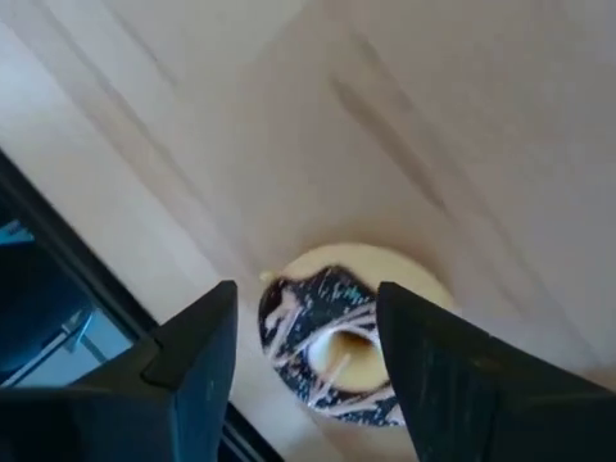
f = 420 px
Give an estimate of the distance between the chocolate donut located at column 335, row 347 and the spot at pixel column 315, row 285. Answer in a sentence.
The segment joining the chocolate donut located at column 335, row 347 and the spot at pixel column 315, row 285 has a length of 3.1 centimetres.

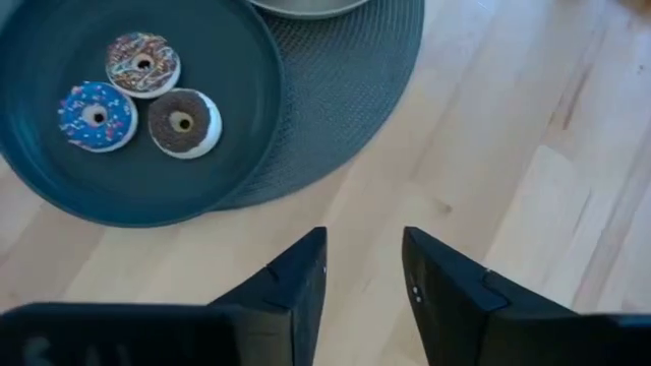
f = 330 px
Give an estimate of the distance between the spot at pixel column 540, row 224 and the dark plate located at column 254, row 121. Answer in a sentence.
The segment joining the spot at pixel column 540, row 224 and the dark plate located at column 254, row 121 has a length of 27.3 centimetres.

